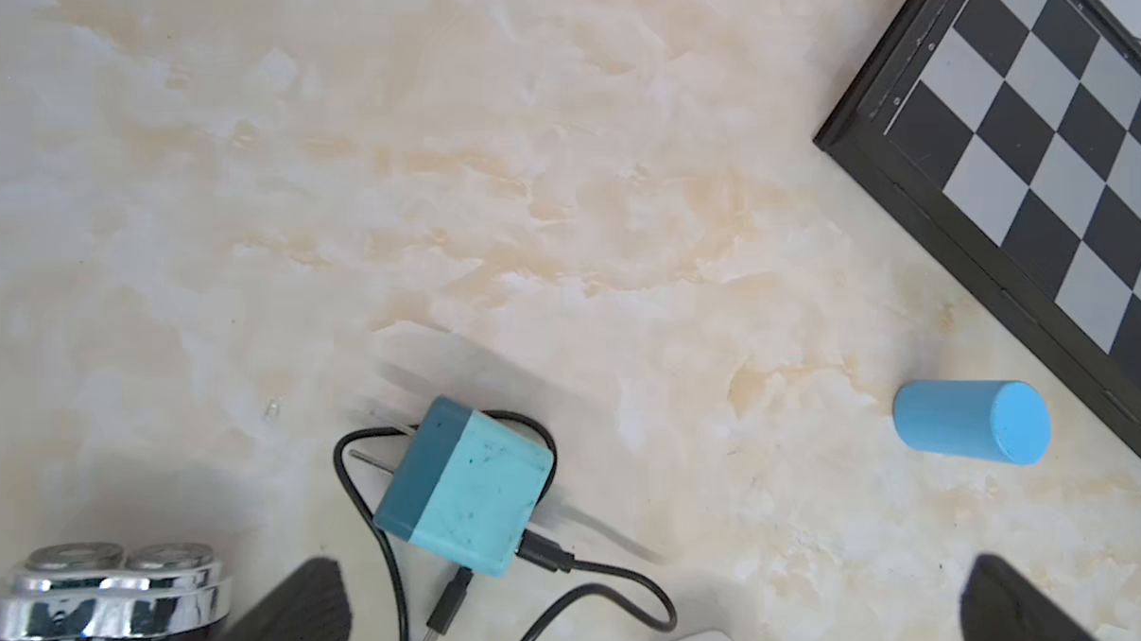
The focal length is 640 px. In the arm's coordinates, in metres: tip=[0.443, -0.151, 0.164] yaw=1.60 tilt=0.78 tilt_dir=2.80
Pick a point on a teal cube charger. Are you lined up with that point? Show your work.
Teal cube charger: pixel (466, 496)
Going straight down, the gripper lands at: (532, 493)
Gap right in the image ≈ -0.021 m
Gap up in the image ≈ 0.000 m
Image right, in the arm's axes = (cos(yaw), sin(yaw)) = (cos(1.60), sin(1.60)) = (-0.029, 1.000)
Image up, in the arm's axes = (-sin(yaw), cos(yaw)) = (-1.000, -0.029)
Move = gap right × image right + gap up × image up = -0.021 × (-0.029, 1.000) + 0.000 × (-1.000, -0.029) = (0.001, -0.021) m
Goal = tip + move = (0.443, -0.151) + (0.001, -0.021) = (0.444, -0.172) m
Length of the move = √(0.001² + (-0.021)²) = 0.021 m
Lined up (within 0.02 m)? 0.021 ≥ 0.02, so no
